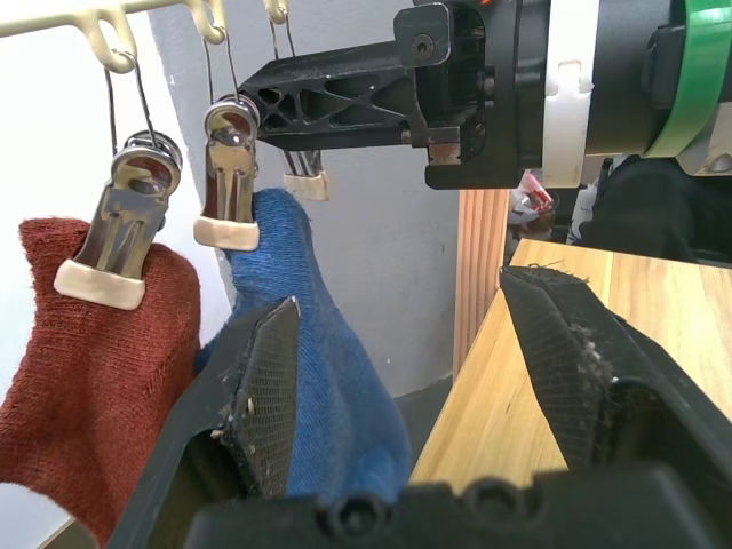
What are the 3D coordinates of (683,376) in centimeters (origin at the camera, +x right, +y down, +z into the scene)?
(4.4, 1.5, 6.3)

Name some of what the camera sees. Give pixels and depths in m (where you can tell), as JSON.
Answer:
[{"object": "rust-red sock", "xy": [92, 356], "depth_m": 0.110}, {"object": "blue sock", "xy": [333, 376]}]

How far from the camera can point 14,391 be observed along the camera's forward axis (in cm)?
10.3

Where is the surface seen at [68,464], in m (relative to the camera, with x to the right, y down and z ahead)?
(-0.077, 0.049, 0.112)

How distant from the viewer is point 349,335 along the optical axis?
0.179 m

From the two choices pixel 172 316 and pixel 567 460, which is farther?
pixel 172 316

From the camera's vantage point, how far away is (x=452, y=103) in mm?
121

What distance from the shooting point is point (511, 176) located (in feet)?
0.430

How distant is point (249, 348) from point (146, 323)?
0.176 ft

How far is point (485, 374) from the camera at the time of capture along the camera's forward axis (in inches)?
13.47

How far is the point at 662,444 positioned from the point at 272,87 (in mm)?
121

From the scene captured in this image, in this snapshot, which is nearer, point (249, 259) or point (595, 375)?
point (595, 375)

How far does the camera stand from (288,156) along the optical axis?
6.08 inches

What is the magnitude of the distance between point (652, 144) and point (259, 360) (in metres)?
0.111

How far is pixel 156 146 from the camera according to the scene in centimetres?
10.2

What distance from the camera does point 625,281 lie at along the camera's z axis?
43.6 centimetres

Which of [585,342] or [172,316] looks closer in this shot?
[585,342]
